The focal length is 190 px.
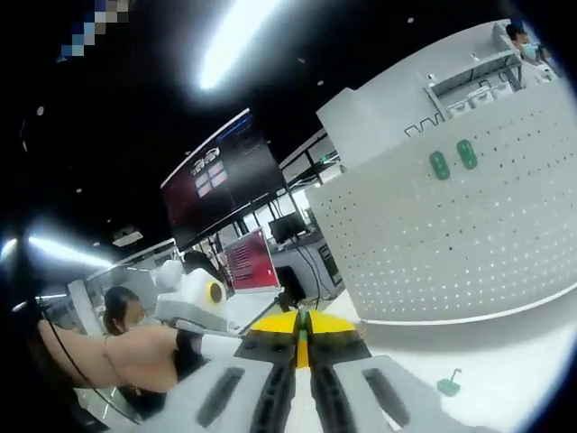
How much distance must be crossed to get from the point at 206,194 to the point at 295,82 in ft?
7.781

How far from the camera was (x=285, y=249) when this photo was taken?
9.462ft

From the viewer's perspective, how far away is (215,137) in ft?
2.088

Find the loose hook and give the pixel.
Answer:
(448, 385)

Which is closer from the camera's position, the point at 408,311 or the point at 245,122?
the point at 408,311

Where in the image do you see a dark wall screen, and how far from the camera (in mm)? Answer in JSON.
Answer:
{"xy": [221, 176], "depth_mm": 647}

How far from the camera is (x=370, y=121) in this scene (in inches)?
94.17

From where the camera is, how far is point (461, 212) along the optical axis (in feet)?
0.722

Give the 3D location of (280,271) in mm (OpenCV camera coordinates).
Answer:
(-287, 726, 2684)

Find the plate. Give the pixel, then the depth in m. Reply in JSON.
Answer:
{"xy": [451, 244], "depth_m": 0.245}

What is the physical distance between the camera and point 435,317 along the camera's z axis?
292 millimetres

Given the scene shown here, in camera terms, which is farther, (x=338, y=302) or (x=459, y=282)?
(x=338, y=302)

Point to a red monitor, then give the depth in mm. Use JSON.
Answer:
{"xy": [248, 262], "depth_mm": 770}

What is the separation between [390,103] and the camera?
2.130 meters

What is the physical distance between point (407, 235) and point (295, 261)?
2.433 metres

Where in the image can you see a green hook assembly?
(303, 332)

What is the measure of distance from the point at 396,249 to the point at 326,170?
390.3 centimetres

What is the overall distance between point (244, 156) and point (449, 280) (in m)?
0.672

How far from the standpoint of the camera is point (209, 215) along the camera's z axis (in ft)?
2.242

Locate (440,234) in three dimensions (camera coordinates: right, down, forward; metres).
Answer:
(0.233, 0.022, 0.257)

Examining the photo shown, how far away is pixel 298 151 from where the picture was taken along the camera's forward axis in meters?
4.295

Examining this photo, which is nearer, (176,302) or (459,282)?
(176,302)
